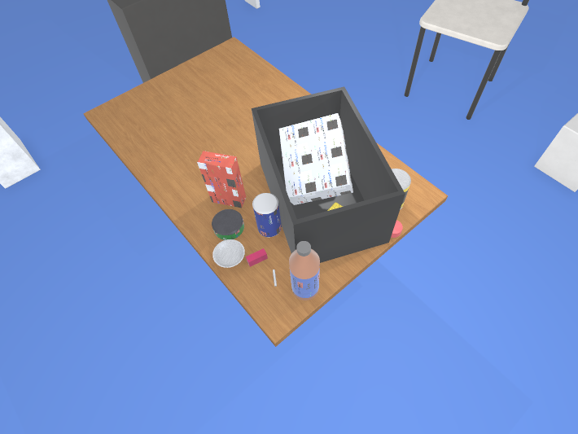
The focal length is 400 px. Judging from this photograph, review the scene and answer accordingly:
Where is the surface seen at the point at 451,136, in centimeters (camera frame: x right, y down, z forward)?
(89.6, -44.4, 217.6)

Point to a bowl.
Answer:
(228, 253)

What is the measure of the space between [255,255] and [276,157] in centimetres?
33.9

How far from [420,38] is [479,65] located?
0.680 metres

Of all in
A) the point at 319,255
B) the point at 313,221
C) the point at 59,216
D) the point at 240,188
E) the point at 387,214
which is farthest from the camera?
the point at 59,216

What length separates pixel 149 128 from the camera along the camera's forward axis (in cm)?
134.4

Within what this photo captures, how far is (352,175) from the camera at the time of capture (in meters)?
1.186

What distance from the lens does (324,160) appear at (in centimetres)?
96.5

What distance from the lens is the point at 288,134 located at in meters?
1.016

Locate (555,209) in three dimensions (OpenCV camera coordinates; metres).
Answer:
(1.289, -0.036, 1.884)

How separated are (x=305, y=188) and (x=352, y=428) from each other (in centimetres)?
97.6

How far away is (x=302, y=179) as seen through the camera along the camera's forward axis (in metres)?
0.970

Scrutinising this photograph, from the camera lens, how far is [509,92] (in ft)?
7.694

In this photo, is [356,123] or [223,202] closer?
[356,123]

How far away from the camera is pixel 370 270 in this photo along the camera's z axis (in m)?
1.760

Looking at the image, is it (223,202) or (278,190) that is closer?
(278,190)

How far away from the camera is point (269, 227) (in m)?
1.042

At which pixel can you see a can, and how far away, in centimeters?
(228, 224), 107.6 centimeters

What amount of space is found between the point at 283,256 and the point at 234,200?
0.217m

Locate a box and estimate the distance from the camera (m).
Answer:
(222, 178), 1.047 m
